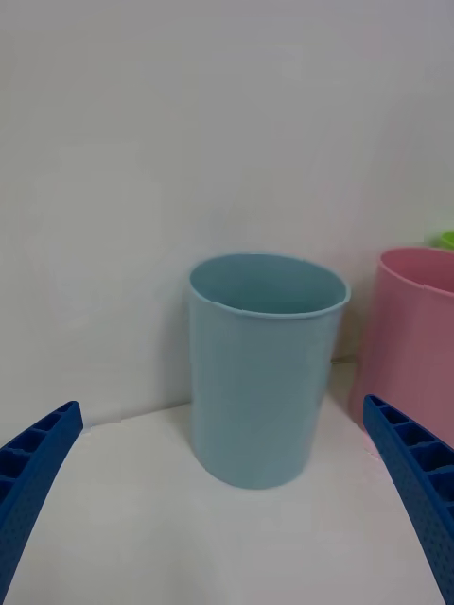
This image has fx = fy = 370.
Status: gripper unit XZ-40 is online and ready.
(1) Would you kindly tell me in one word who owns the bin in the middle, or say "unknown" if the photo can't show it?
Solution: Unknown
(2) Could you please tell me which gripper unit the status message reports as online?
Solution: Unit XZ-40
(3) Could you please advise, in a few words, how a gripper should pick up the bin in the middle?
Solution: Grip its sides gently, keeping it upright.
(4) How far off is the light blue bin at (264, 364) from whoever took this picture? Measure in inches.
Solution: roughly 13.2 inches
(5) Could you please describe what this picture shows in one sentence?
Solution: A light blue bin and a partly visible pink bin stand on a white surface against a pale wall, with dark blue gripper fingers at the lower edges.
